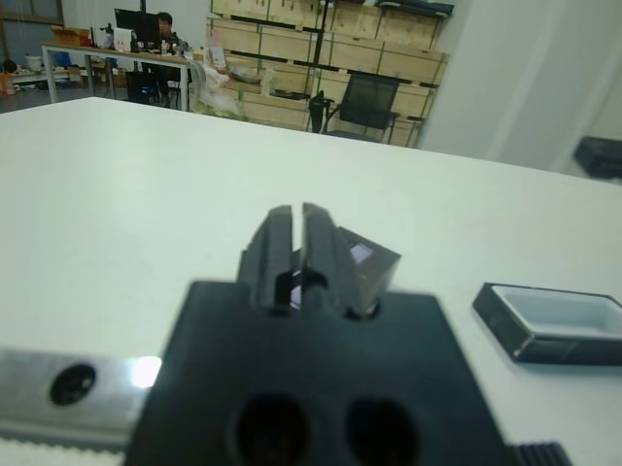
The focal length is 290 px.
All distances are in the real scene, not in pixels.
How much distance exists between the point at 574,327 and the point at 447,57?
2392mm

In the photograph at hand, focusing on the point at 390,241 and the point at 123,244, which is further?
the point at 390,241

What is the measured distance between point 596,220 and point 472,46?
201.4cm

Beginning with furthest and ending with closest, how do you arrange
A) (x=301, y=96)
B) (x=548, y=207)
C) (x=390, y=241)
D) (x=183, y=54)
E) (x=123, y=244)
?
(x=183, y=54)
(x=301, y=96)
(x=548, y=207)
(x=390, y=241)
(x=123, y=244)

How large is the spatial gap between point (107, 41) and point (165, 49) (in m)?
0.564

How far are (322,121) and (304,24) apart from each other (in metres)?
0.911

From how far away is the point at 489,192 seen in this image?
45.6 centimetres

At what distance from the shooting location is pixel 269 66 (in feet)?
8.020

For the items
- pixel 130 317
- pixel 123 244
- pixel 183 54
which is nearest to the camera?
pixel 130 317

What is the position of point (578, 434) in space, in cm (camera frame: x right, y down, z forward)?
(13.8, 9.7, 13.1)

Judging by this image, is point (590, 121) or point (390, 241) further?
point (590, 121)

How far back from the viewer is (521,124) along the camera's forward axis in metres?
1.864

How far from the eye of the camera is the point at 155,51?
299.4cm

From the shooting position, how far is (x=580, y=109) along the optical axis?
1.726m

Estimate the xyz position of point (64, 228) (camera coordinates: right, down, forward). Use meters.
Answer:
(-0.177, -0.004, 0.221)

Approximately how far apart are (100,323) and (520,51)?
251.3cm

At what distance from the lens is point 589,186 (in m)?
0.606

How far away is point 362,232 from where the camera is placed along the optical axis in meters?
0.281

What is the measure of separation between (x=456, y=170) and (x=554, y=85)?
1.938 m

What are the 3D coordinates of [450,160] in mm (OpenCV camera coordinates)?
(336, -158, 615)

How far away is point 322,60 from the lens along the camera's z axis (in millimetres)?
2241

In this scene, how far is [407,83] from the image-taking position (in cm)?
217.8
